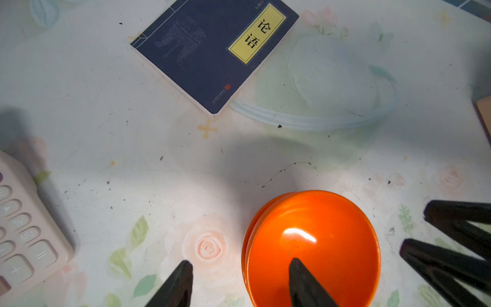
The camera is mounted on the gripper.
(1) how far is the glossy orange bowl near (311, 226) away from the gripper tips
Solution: I'd put it at 4.2 in.
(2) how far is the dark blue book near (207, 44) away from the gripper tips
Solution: I'd put it at 8.9 in.
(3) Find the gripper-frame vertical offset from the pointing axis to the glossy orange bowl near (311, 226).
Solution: Move the gripper 1.8 in down.
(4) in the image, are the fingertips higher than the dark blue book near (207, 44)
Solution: No.
